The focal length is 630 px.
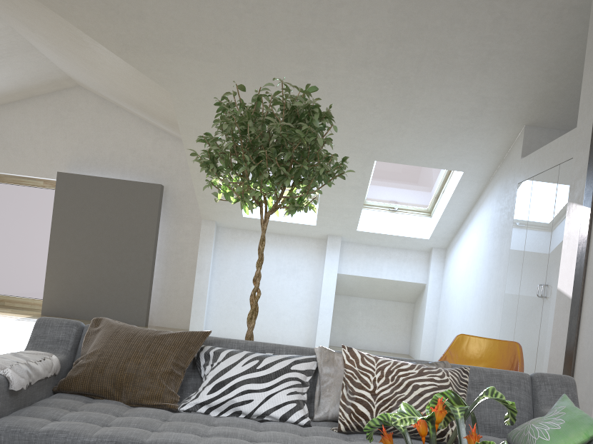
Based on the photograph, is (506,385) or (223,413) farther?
(506,385)

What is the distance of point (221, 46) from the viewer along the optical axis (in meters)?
6.11

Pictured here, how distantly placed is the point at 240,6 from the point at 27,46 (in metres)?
4.54

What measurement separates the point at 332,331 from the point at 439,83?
5.16 m

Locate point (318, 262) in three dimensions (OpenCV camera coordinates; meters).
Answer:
(0.33, 0.61, 9.48)

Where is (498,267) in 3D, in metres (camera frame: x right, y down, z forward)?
(2.18, 0.48, 6.72)

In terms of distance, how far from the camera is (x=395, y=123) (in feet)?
22.3

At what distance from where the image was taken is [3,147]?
10.6 metres

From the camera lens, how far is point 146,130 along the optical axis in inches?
416

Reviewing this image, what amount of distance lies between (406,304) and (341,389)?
7.79 metres

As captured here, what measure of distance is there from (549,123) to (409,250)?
3458 millimetres

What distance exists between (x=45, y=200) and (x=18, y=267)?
1166 mm

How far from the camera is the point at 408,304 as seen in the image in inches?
402

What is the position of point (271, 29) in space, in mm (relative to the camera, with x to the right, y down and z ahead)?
(-215, -1683, 5836)

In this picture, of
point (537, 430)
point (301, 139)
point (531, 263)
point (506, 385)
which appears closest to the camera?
point (537, 430)

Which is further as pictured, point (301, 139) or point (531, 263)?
point (531, 263)

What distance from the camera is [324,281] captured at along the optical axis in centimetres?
928

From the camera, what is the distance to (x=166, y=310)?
10.3 m

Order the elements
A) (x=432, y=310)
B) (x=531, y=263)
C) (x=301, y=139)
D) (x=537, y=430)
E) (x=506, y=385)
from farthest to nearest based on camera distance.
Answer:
(x=432, y=310)
(x=531, y=263)
(x=301, y=139)
(x=506, y=385)
(x=537, y=430)

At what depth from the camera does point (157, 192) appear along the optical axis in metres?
10.2

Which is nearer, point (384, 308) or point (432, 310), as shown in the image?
point (432, 310)

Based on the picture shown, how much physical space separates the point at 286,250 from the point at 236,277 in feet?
2.78

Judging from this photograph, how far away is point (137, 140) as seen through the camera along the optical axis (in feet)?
34.6
